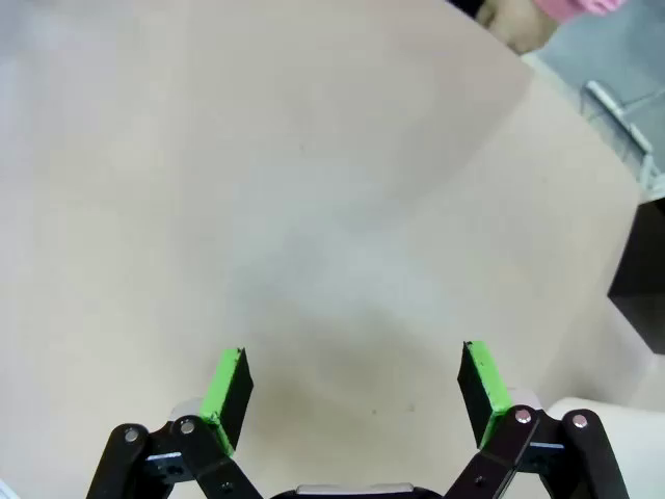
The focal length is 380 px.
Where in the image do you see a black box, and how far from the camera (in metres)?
(643, 270), 0.247 metres

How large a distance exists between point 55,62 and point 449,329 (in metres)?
0.40

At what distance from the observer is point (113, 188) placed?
0.784ft

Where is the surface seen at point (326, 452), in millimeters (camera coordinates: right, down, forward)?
(-4, 135, 240)

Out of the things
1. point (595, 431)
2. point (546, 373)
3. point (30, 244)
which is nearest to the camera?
point (595, 431)

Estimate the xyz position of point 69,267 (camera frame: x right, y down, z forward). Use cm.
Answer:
(-19.3, 0.7, 23.0)

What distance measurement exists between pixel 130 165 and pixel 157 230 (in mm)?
55

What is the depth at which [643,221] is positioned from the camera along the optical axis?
0.901 ft

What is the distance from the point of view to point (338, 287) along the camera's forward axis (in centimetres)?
25.1

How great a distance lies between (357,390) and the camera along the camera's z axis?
246 millimetres

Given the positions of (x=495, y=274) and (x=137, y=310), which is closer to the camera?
(x=137, y=310)

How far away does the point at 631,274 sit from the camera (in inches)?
10.25

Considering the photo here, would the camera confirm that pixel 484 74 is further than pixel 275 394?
Yes

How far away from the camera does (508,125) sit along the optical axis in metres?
0.28

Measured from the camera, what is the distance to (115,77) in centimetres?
24.6

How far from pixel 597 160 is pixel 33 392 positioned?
1.747 feet

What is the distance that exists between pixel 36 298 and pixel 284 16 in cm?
29.9

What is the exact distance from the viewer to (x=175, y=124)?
24.8 cm
